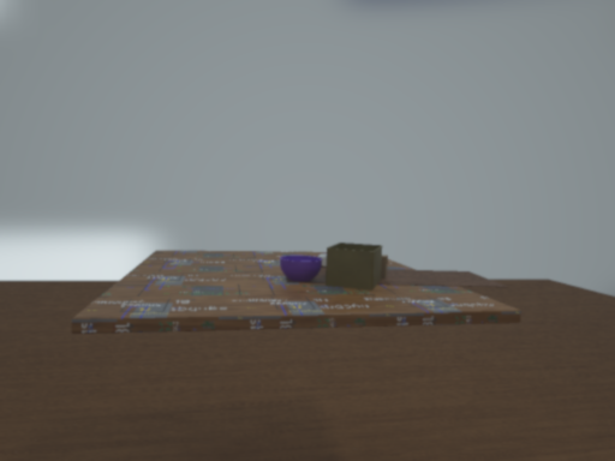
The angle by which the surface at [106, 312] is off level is 1 degree.
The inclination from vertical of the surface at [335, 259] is 0 degrees.
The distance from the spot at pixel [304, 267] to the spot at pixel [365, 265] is 16 cm.
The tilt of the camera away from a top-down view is 86 degrees.
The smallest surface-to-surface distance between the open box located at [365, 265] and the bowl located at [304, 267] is 2 cm.
